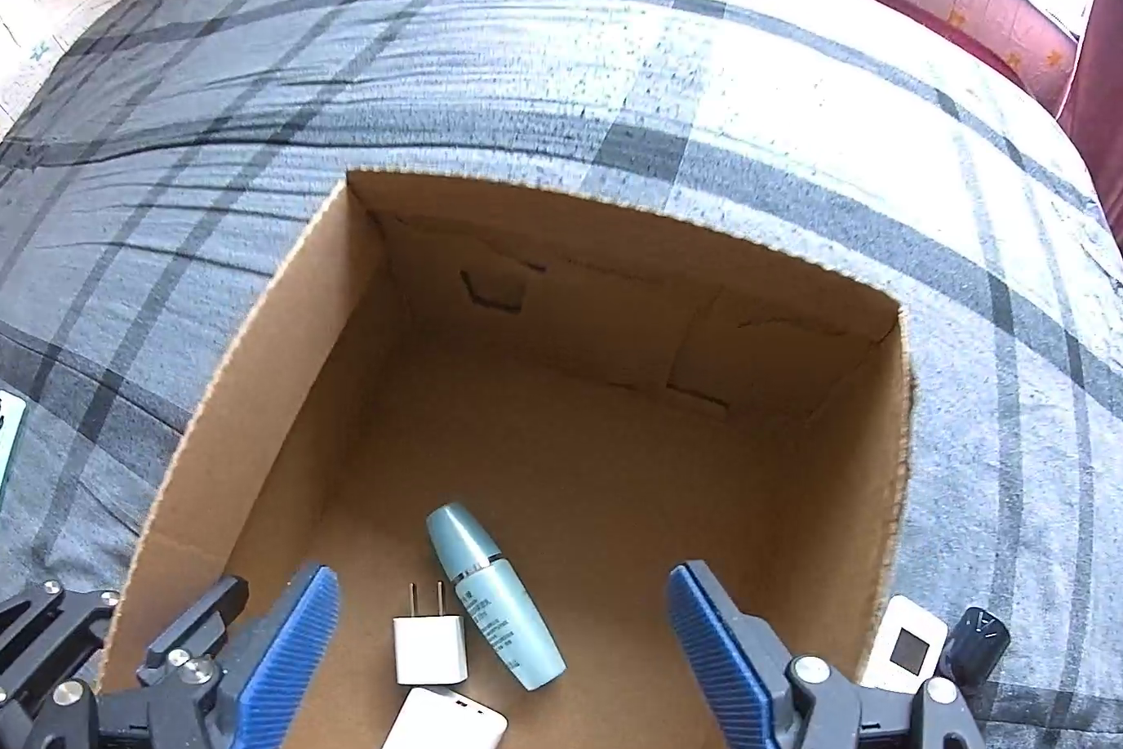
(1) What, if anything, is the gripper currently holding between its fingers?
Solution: The gripper is not holding anything between its fingers.
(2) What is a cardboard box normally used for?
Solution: A cardboard box is normally used for storing, packing or transporting items.
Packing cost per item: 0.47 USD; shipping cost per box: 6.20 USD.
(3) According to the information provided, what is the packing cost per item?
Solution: 0.47 USD
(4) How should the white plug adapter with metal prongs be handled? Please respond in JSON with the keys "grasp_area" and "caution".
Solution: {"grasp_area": "the sides of the white plastic body", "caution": "avoid bending or pressing on the metal prongs"}
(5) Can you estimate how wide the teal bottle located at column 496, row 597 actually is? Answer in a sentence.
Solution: I'd say 2.8 centimetres.
